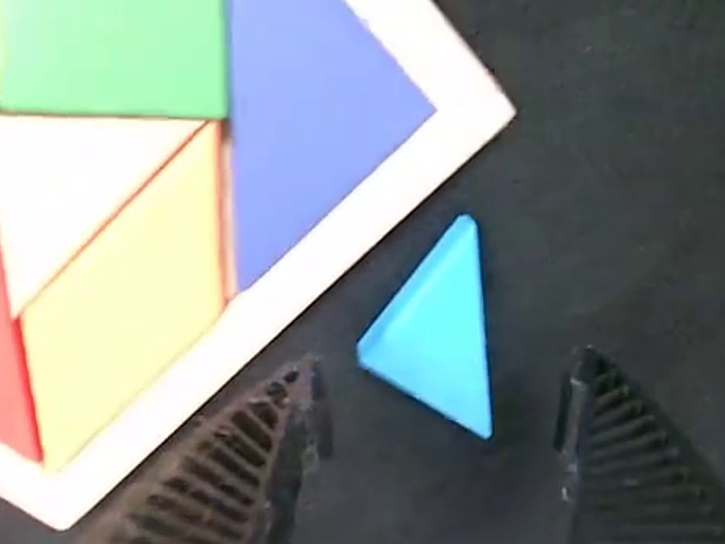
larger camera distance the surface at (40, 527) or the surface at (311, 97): the surface at (40, 527)
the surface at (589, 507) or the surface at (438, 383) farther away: the surface at (438, 383)
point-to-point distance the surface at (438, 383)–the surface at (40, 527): 3.6 inches
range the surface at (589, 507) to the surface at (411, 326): 2.3 inches
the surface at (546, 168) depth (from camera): 5.5 inches
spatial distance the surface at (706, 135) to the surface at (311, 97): 3.1 inches
